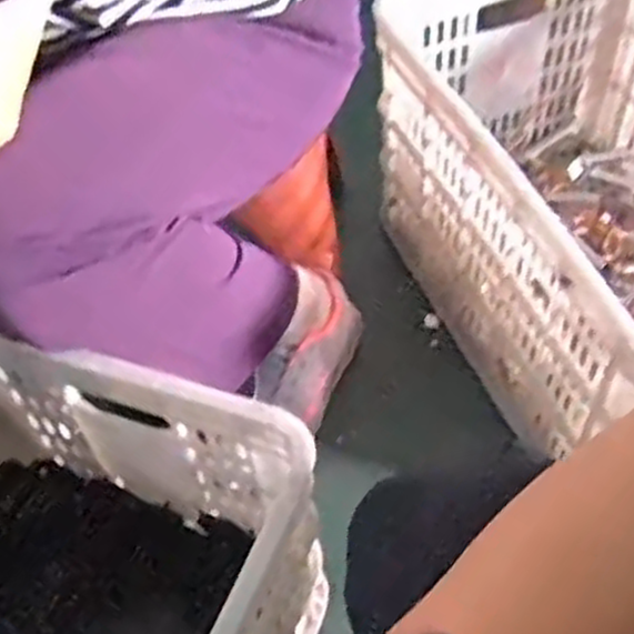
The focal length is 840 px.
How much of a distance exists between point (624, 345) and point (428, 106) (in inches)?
14.21

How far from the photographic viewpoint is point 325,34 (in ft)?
2.668

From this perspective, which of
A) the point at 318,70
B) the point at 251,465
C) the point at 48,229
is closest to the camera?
the point at 48,229

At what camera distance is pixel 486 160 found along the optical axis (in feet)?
2.645

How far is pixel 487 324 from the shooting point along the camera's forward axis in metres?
0.927

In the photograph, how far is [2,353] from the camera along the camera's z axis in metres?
0.689

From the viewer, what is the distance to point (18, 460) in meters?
0.853

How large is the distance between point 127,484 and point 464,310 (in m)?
0.429

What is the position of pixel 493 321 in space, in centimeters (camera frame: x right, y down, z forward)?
(19.2, 0.7, 91.0)

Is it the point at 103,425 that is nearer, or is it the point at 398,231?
the point at 103,425

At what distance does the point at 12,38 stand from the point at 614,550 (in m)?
0.457

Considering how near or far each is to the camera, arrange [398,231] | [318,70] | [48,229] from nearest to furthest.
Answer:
[48,229], [318,70], [398,231]

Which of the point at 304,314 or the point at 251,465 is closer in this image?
the point at 251,465

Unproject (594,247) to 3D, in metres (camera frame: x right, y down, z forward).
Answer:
(0.360, -0.088, 1.091)

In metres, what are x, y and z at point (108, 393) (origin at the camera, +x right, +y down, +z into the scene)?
(-0.159, 0.061, 0.658)

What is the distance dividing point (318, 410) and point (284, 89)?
32.4 centimetres

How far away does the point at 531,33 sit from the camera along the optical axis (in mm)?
1129

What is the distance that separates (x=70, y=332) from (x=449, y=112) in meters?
0.433

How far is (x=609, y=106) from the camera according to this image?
1234 millimetres

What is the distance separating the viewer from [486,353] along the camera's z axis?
955 mm

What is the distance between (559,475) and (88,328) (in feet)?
1.278

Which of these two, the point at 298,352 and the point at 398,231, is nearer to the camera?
the point at 298,352

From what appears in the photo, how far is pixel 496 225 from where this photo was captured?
83.3 cm
